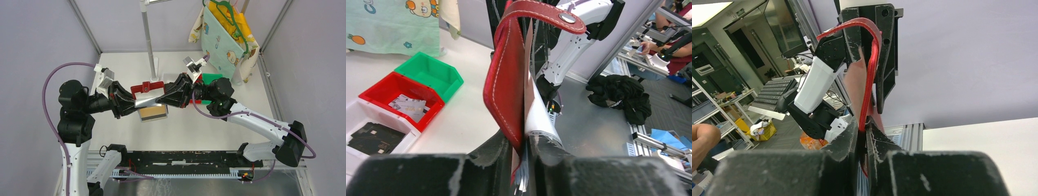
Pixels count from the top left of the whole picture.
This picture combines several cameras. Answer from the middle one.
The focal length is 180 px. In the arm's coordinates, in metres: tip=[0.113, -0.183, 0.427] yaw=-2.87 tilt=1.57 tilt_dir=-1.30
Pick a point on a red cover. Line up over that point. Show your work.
Red cover: at (507, 81)
Where the gripper would land: (519, 120)
Offset right in the image ≈ -0.022 m
Offset up in the image ≈ -0.015 m (measured in the arm's xy plane; from this camera angle, the point appears above the landing spot)
Image right, in the arm's axes = (cos(yaw), sin(yaw)) = (cos(-2.87), sin(-2.87)) = (-0.963, -0.268)
Image up, in the arm's axes = (-sin(yaw), cos(yaw)) = (0.268, -0.963)
Move = offset right * image right + offset up * image up = -0.022 * (-0.963, -0.268) + (-0.015) * (0.268, -0.963) = (0.017, 0.020) m
New position = tip + move = (0.113, -0.183) + (0.017, 0.020) = (0.130, -0.163) m
Distance to move = sqrt(0.017^2 + 0.020^2) = 0.026 m
Lined up already (within 0.02 m)? 0.026 >= 0.02, so no
